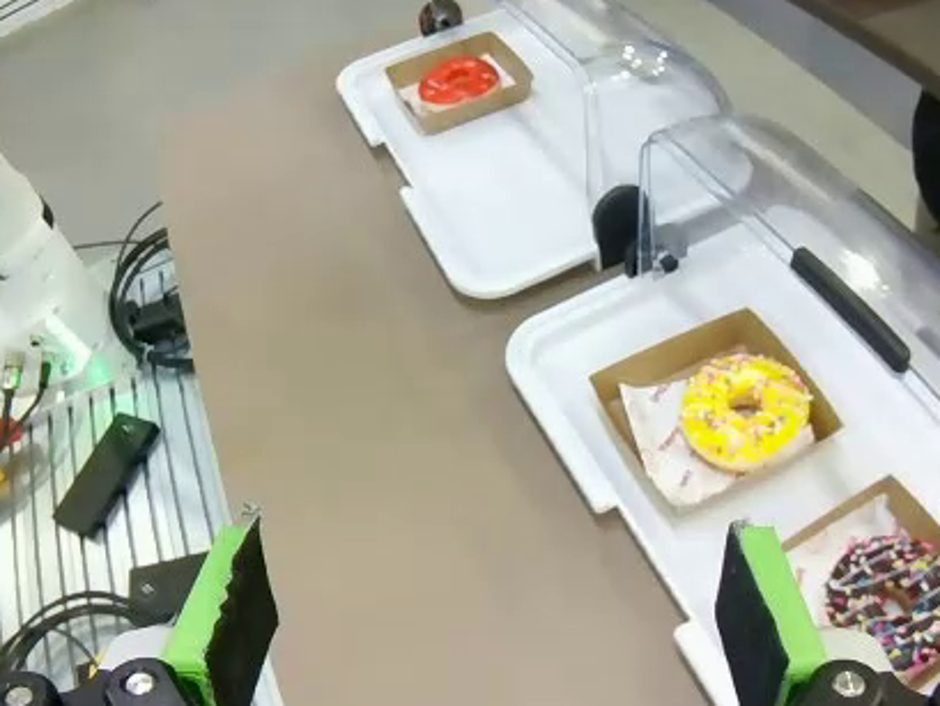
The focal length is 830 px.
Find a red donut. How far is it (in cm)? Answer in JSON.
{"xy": [463, 79], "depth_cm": 91.7}
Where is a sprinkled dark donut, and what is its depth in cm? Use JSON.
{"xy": [892, 585], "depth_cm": 44.8}
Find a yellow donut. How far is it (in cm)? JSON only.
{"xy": [743, 410], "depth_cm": 56.8}
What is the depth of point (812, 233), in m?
0.492
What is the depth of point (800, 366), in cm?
58.2
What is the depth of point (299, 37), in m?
3.069
